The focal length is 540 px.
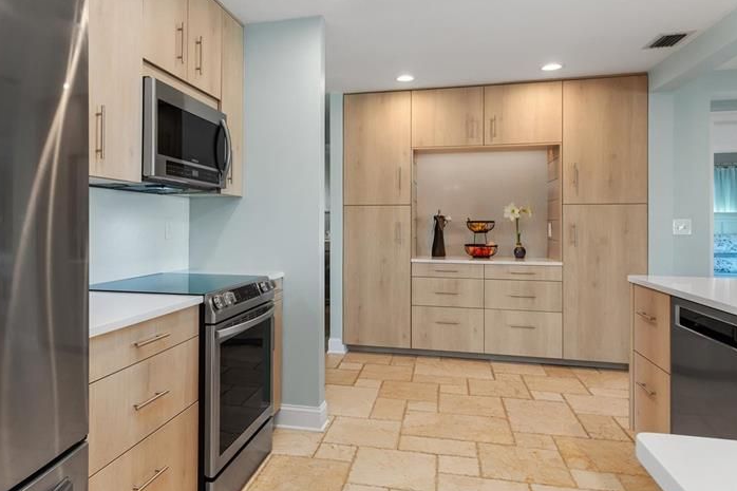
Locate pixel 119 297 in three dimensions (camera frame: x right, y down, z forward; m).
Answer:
(-1.02, 0.21, 2.11)

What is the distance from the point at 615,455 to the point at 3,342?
9.91 ft

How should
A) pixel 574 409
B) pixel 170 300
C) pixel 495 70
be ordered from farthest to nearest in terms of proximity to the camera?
pixel 495 70, pixel 574 409, pixel 170 300

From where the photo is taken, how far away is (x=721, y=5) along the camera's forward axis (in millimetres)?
3237

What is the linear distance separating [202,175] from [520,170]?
3.58 meters

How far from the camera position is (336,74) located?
4.41m

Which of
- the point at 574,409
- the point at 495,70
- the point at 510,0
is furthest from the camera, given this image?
the point at 495,70

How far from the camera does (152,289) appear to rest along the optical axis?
229 centimetres

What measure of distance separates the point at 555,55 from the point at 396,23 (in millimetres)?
1428

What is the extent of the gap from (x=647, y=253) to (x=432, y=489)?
10.3ft

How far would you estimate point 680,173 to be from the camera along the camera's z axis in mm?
4717

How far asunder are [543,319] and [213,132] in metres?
3.34

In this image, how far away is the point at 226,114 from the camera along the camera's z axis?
298 cm

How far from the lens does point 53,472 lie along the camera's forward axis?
1.11 meters

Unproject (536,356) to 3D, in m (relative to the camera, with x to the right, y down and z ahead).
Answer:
(1.42, 0.94, 4.86)

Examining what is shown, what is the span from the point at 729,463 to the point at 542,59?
155 inches

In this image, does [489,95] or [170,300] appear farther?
[489,95]

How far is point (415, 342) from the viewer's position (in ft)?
16.4

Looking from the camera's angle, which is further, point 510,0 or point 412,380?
point 412,380

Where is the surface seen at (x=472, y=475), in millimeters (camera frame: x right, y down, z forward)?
(489, 1111, 2733)

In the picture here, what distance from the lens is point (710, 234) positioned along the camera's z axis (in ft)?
15.4

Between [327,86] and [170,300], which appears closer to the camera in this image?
[170,300]

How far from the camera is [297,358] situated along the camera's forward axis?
10.6 ft
